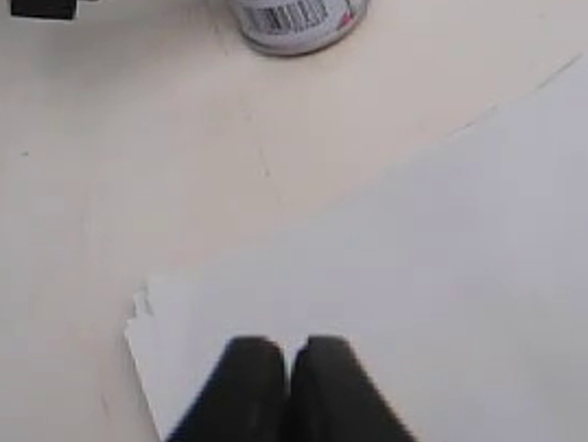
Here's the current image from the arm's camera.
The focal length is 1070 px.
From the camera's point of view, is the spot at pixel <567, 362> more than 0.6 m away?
nope
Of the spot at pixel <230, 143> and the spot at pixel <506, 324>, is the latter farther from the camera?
nope
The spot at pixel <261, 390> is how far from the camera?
0.102 m
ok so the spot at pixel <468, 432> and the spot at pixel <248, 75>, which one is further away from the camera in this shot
the spot at pixel <248, 75>
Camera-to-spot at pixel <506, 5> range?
0.420 m
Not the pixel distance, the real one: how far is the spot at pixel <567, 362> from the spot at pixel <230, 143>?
0.159 m
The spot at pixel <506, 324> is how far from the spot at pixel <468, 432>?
0.037 m
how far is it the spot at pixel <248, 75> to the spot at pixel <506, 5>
0.107 m
